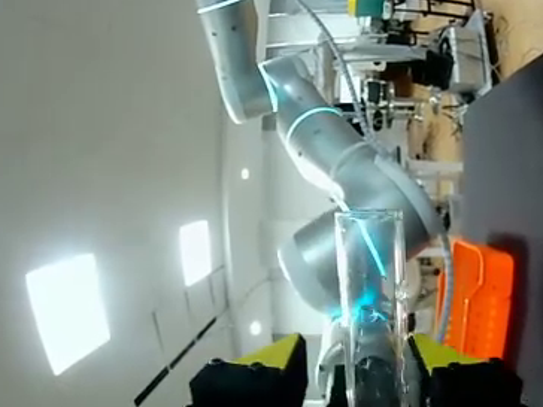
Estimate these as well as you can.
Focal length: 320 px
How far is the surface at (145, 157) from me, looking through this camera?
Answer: about 2.50 m
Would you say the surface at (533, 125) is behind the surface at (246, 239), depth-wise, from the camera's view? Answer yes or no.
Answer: no
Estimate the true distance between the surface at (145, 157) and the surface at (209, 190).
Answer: about 1.30 m
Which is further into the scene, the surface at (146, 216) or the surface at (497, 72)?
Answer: the surface at (146, 216)
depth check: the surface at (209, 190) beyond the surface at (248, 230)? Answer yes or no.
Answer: no
